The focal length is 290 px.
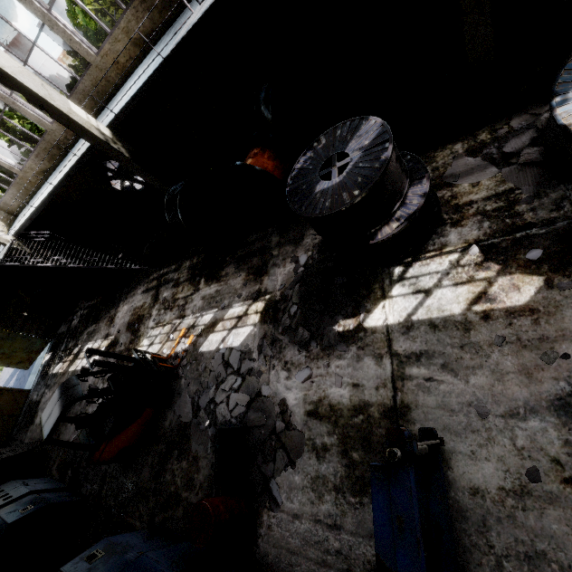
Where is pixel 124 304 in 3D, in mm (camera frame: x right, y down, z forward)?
(-7173, 830, 12874)

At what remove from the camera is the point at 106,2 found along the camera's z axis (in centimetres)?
2098

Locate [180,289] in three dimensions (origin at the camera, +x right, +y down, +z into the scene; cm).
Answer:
(-378, 12, 1038)

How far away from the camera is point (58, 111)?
7.54 metres

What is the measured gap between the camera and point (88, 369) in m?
7.79

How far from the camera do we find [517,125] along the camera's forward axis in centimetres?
524

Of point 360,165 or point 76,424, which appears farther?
point 76,424

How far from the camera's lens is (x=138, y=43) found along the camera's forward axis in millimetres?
8712

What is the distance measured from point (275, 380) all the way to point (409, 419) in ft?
9.24

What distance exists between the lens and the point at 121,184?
13.9 metres

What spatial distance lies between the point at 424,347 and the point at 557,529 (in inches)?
95.3

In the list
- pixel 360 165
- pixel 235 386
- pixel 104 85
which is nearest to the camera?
pixel 360 165

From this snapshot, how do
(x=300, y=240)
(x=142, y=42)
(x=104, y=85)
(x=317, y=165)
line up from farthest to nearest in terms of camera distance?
(x=104, y=85) > (x=142, y=42) > (x=300, y=240) > (x=317, y=165)

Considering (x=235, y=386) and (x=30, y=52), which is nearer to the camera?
(x=235, y=386)

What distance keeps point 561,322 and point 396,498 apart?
10.5ft

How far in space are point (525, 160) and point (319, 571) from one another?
24.2 feet

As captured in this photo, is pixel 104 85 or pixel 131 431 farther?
pixel 104 85

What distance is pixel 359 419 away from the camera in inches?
195

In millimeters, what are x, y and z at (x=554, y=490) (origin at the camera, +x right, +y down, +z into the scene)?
(3093, 2366, 3338)

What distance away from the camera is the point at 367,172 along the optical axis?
15.1 ft

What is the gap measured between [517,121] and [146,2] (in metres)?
9.62

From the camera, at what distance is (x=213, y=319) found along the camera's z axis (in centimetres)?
853

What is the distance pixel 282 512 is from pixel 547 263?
19.2 feet
